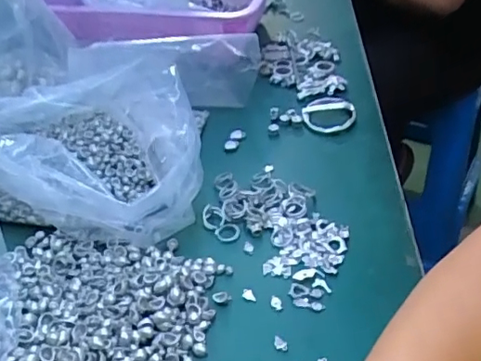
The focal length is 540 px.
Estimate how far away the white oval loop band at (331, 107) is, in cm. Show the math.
Endpoints: (301, 115), (356, 115)
Real span ≈ 6.2 cm
Span in the image = 356 − 301 = 55 px
Depth = focal length × real span / span in the image = 540 × 6.2 / 55 = 60.9 cm
